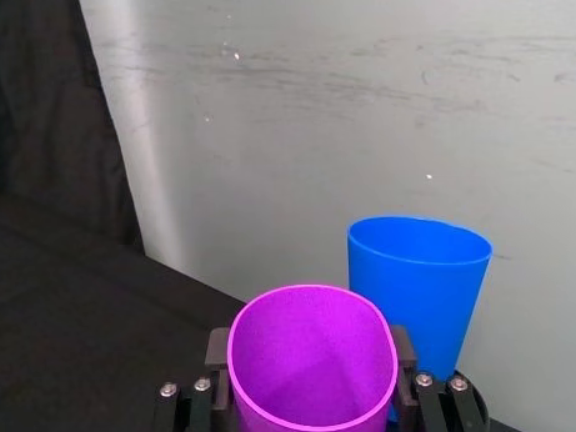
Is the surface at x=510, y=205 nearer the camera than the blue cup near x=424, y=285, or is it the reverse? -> the blue cup near x=424, y=285
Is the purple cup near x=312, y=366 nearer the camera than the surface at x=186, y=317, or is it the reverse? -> the purple cup near x=312, y=366
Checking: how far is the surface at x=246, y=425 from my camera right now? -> 14.0cm
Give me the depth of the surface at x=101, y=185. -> 91.7cm
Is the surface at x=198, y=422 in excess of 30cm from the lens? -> no
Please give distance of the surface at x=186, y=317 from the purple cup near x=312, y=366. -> 31.7cm
